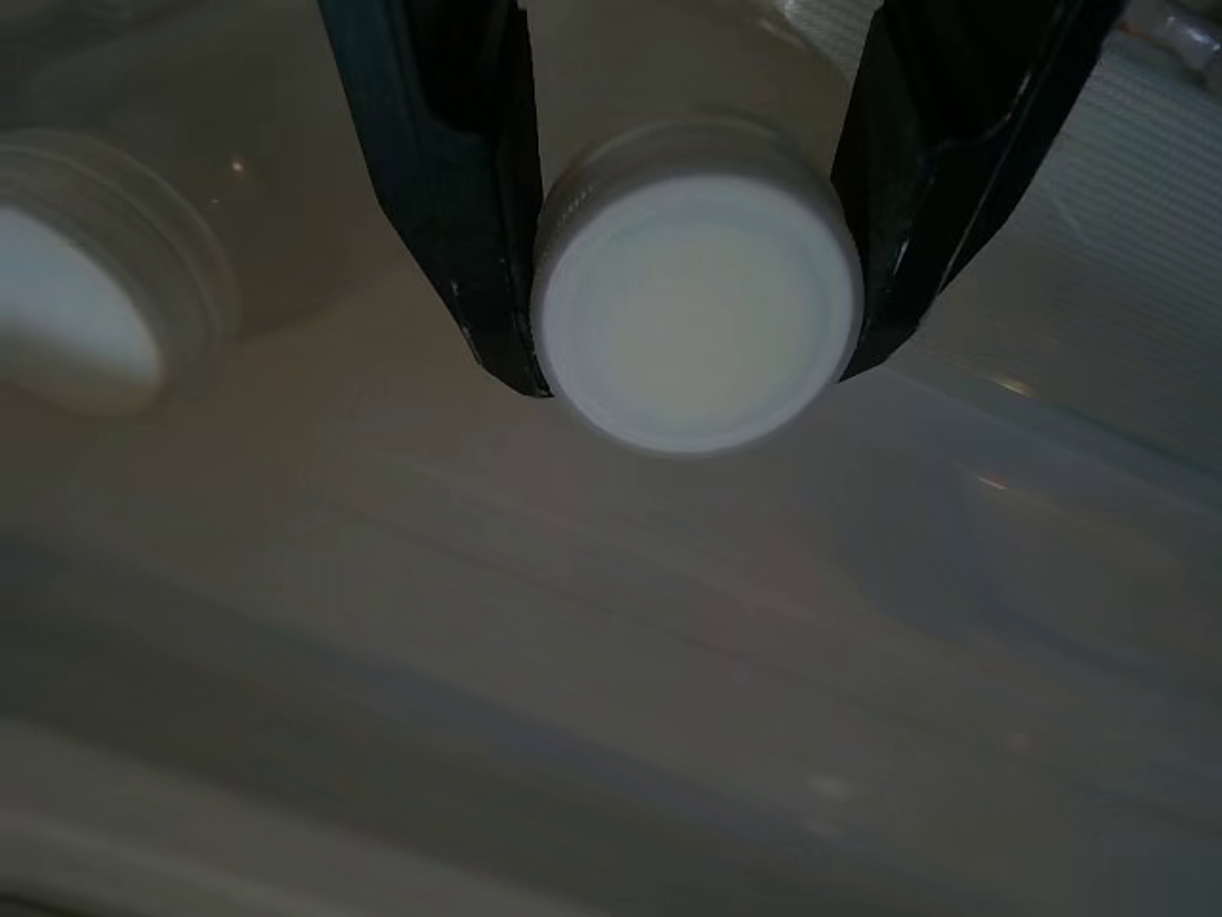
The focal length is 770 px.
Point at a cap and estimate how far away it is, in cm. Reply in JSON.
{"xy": [692, 306], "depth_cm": 7.7}
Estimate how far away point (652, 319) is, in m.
0.078
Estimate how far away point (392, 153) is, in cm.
6.6
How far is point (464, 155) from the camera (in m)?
0.067
